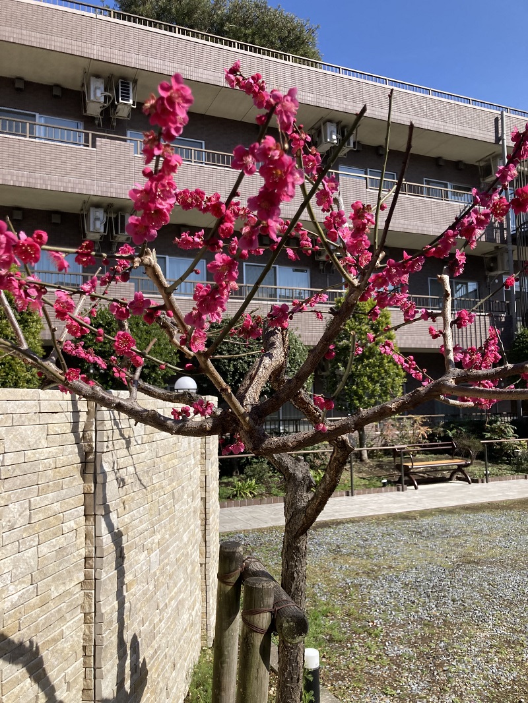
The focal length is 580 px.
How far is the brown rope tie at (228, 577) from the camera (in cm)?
350.8
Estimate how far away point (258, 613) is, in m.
3.010
